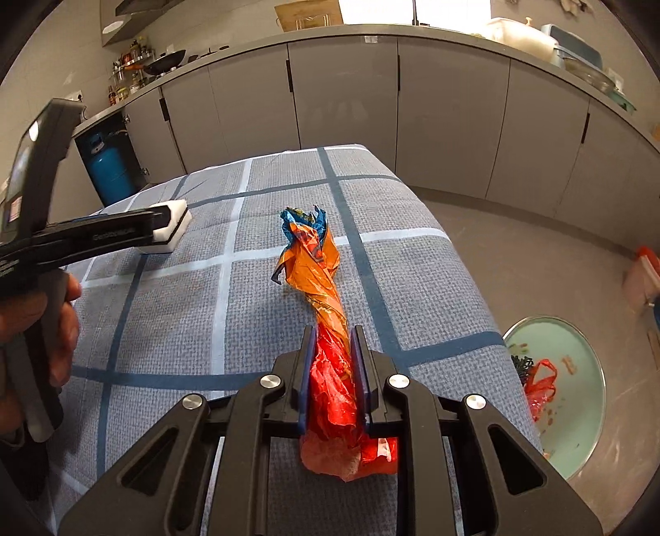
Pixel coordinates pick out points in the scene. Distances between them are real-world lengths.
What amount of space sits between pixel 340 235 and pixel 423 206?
0.313 feet

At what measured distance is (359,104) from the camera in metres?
0.837

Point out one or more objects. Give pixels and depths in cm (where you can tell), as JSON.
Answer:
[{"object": "bin", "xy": [578, 371]}, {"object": "wrapper", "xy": [317, 280], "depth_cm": 13.3}]

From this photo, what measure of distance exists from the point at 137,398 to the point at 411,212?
27.1cm

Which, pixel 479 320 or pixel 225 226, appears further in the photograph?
pixel 225 226

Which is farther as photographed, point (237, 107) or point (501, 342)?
point (237, 107)

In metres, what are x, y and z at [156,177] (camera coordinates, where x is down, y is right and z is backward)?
(-0.667, -1.228, -1.404)

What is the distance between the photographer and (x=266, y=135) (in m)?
1.038

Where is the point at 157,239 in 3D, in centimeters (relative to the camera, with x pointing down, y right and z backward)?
(-3.0, -16.3, -20.0)

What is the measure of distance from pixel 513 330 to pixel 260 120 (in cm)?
119.2

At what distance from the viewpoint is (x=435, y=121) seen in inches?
31.27

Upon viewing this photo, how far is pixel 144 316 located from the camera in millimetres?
166

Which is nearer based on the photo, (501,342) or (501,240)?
(501,342)

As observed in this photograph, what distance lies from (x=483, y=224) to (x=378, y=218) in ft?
3.240

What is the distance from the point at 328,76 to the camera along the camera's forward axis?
0.771 m

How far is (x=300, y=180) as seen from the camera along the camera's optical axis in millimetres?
281

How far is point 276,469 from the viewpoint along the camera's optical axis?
0.097 m

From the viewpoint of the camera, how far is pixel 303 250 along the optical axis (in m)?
0.137
